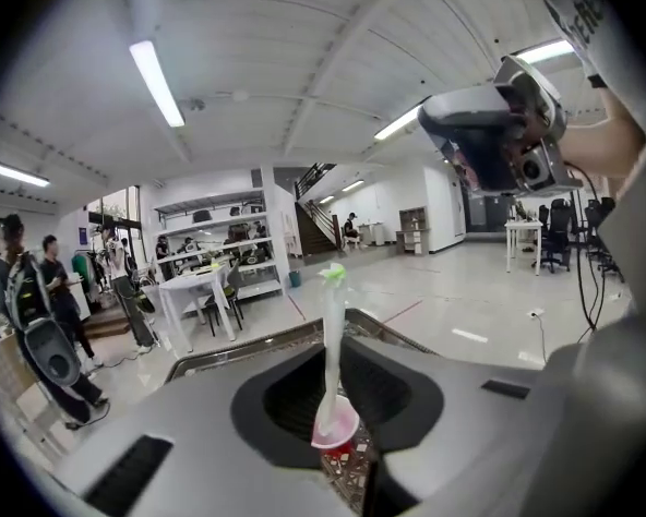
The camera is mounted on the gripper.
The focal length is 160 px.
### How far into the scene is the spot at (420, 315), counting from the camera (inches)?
56.0 in

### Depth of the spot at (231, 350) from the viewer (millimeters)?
409 mm

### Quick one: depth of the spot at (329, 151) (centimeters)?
284.8 cm

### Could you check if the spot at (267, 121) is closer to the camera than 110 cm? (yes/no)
No

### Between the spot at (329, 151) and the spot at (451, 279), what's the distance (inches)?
120.2 in

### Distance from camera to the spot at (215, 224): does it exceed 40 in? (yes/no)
Yes

